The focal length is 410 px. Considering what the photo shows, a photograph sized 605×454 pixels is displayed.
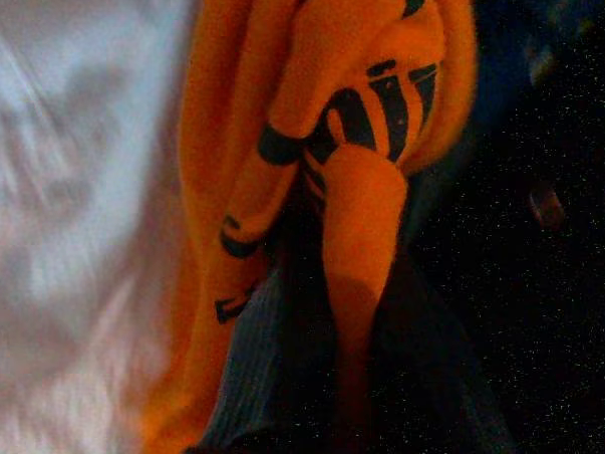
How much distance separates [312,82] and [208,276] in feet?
0.157

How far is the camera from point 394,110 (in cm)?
6.4

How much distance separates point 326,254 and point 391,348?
16mm

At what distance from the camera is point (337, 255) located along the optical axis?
6.0cm

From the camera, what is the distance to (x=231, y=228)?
7.8cm

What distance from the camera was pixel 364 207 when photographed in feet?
0.197

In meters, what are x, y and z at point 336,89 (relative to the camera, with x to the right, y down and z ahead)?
(0.005, -0.021, 0.062)

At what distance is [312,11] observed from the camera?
62 millimetres

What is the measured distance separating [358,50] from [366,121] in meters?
0.010

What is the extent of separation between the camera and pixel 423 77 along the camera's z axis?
2.49 inches

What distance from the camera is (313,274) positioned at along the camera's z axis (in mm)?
61

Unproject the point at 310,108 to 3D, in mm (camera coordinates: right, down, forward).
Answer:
(1, -18, 62)

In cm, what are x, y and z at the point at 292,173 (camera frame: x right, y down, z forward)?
(-0.2, -0.9, 6.9)

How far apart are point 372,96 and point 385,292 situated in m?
0.030

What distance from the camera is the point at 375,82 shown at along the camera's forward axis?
0.209 feet

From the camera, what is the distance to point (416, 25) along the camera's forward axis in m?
0.065
